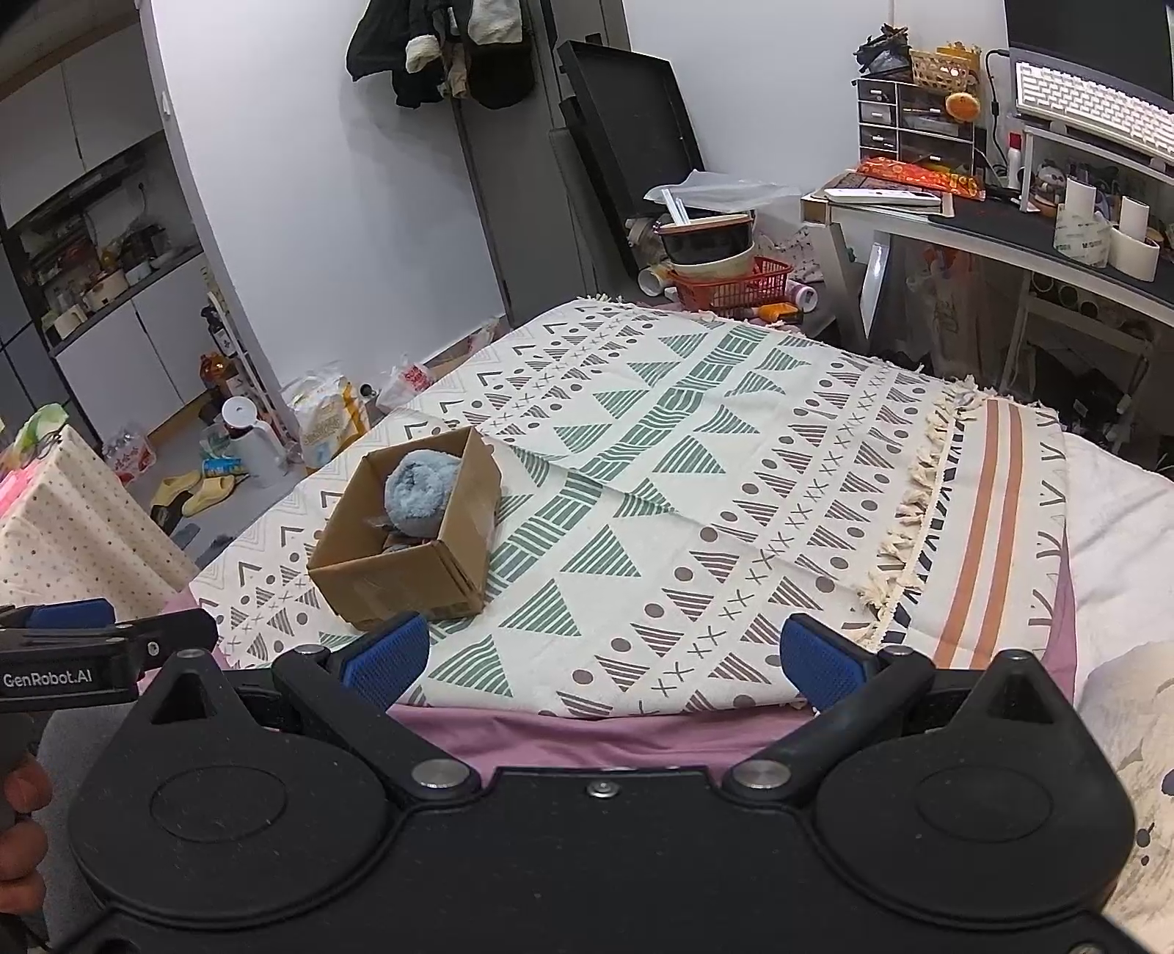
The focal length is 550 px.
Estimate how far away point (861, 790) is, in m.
0.05
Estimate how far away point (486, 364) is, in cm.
90.1
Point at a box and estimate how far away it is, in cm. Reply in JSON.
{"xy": [438, 577], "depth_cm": 46.5}
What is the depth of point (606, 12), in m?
1.00
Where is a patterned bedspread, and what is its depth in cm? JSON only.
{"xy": [703, 478], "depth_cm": 58.7}
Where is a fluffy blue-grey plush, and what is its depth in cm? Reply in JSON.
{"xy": [417, 492], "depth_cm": 52.6}
